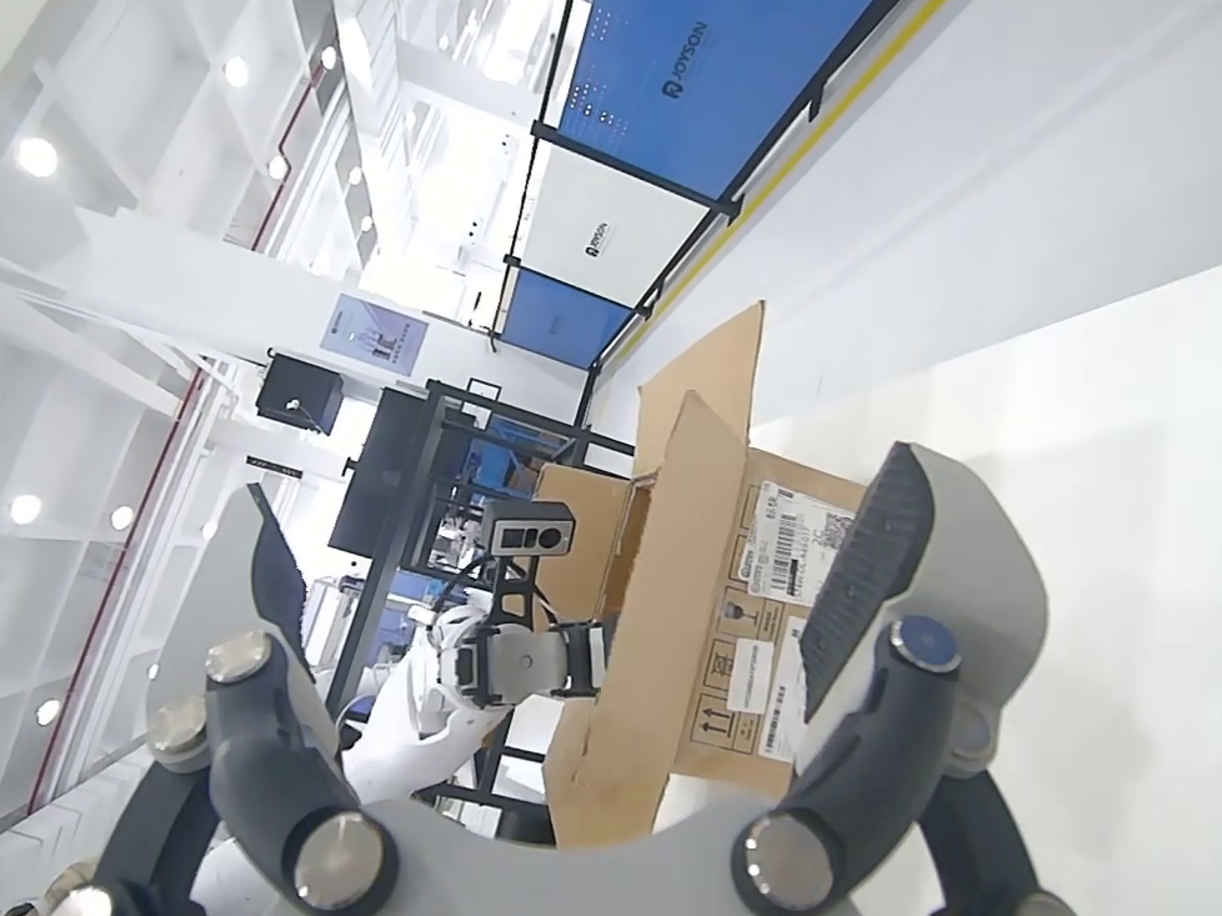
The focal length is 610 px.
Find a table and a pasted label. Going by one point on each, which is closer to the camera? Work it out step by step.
Table: at (1186, 516), depth ~ 28.8 cm
Pasted label: at (782, 586), depth ~ 41.6 cm
Comparison: 28.8 < 41.6
Closer: table
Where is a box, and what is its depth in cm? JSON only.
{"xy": [686, 516], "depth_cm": 39.9}
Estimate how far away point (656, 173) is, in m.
3.202
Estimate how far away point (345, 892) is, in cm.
5.1
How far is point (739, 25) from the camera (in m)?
2.351
